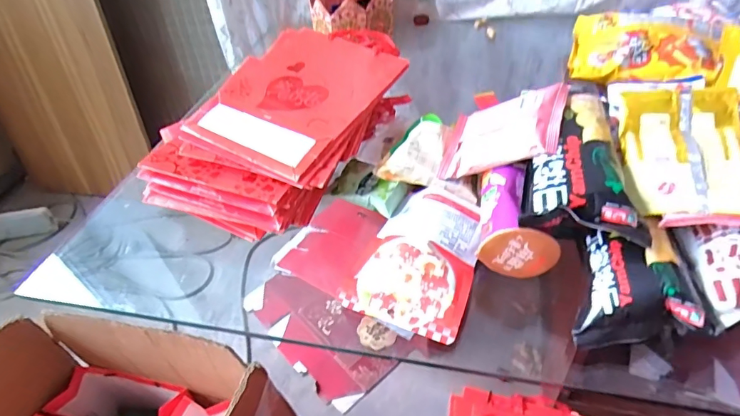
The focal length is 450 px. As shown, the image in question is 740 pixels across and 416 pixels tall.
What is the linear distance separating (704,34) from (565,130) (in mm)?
426

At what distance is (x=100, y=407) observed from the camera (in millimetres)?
729

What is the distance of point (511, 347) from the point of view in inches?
35.17

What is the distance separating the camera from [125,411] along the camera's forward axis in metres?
0.796

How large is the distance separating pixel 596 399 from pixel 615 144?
45.0 cm

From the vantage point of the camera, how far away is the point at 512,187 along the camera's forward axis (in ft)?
1.506

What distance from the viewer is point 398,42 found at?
39.94 inches

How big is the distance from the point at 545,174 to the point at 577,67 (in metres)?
0.371

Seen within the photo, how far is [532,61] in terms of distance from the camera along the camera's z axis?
988mm

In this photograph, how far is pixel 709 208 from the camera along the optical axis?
39.2 cm

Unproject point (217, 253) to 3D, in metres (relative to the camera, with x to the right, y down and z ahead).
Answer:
(-0.402, 0.119, 1.187)

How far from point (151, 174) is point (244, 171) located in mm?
116

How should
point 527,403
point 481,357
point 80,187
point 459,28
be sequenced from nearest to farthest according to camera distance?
point 527,403, point 481,357, point 459,28, point 80,187

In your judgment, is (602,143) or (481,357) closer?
(602,143)

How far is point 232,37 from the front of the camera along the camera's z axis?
997 millimetres

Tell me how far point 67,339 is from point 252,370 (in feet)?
1.086

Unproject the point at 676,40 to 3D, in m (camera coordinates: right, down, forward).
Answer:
(0.459, -0.250, 0.672)

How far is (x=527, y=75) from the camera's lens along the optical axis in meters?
1.008

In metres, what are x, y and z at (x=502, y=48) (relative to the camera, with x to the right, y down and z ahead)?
(0.288, -0.347, 0.975)

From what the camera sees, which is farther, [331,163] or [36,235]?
[36,235]

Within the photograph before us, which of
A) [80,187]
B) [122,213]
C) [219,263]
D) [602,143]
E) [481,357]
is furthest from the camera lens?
[80,187]

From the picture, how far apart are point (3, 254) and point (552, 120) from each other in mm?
1528

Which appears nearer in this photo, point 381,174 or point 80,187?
point 381,174
